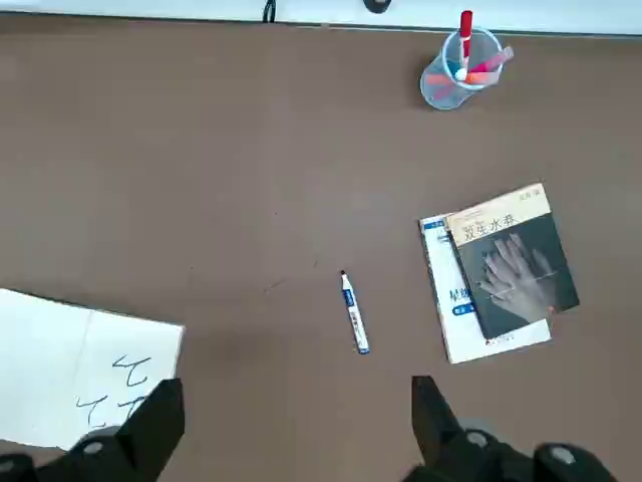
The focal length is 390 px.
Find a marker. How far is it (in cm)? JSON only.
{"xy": [348, 293], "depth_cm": 61.3}
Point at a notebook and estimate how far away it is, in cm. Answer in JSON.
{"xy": [78, 367], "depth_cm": 58.1}
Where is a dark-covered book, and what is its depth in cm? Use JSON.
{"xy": [505, 238], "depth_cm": 61.0}
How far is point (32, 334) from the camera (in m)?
0.579
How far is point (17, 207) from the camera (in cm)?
58.5
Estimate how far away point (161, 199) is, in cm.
60.1
